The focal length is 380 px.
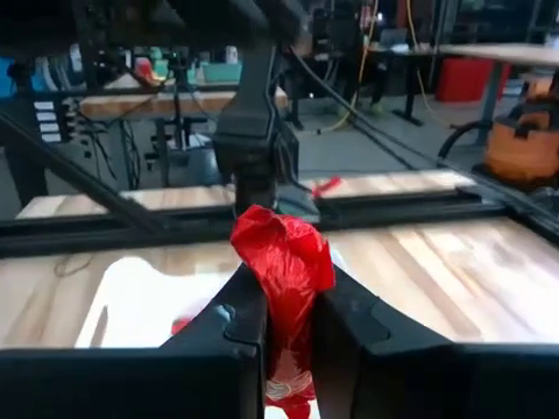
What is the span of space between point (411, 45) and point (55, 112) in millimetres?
3578

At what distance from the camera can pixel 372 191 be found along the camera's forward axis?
62.8cm

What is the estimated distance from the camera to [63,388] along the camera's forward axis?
34 millimetres

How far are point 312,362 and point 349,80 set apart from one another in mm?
3945

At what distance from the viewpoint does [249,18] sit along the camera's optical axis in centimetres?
12.5

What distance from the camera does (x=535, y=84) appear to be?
466.5 centimetres

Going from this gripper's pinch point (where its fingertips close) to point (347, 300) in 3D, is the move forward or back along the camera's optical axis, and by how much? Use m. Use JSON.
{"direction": "back", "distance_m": 0.034}

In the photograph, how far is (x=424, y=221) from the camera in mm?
543

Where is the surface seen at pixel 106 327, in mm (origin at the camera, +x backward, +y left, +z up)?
(-279, 131, -89)

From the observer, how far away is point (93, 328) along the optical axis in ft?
0.840

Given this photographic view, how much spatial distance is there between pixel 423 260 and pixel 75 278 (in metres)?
0.407

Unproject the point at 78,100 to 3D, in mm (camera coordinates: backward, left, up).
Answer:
(-1452, 798, 433)

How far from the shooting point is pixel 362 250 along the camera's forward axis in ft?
1.578

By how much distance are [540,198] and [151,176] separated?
2.508 metres

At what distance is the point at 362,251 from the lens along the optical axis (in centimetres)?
47.8

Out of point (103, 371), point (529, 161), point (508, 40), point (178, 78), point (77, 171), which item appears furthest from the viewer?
point (508, 40)

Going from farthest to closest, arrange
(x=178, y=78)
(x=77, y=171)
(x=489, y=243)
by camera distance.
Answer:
(x=178, y=78), (x=489, y=243), (x=77, y=171)

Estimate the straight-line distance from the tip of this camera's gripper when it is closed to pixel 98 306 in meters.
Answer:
0.217

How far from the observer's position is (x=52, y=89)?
144.2 centimetres

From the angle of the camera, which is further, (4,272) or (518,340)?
(4,272)

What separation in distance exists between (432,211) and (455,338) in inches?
9.07

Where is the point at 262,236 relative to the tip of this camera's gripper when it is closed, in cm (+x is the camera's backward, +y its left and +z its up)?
(1.8, 0.8, 1.1)

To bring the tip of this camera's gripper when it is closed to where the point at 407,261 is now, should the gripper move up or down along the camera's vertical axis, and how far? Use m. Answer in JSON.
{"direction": "down", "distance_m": 0.044}

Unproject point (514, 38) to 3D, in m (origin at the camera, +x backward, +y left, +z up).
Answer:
(-4.297, -2.572, 1.875)

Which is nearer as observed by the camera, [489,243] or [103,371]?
[103,371]

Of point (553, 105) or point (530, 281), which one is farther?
point (553, 105)

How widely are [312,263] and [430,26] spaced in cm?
471.2
